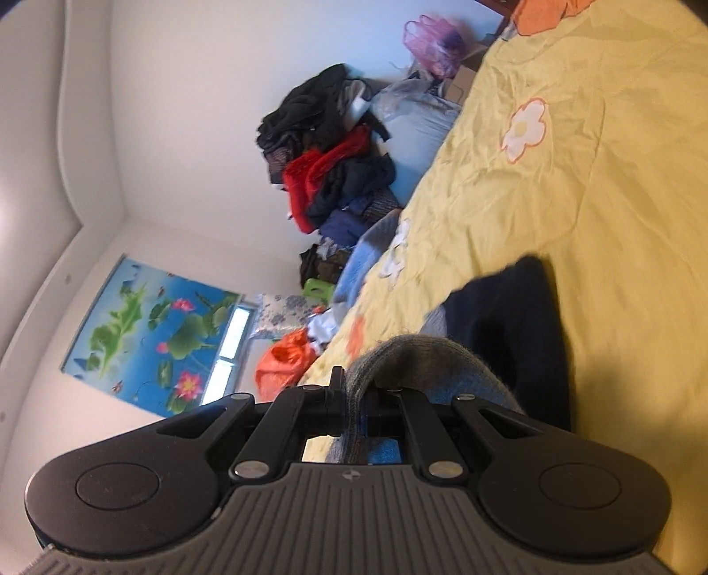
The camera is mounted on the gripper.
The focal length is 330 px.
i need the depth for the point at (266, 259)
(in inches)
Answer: ~121.3 in.
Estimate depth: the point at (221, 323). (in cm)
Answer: ~260.0 cm.
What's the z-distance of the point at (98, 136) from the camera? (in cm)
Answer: ~192.6 cm.
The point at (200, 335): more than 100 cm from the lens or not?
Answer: Yep.
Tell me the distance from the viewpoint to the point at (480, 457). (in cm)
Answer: ~6.7 cm.
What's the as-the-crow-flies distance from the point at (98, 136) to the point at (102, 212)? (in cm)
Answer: ~76.4 cm.
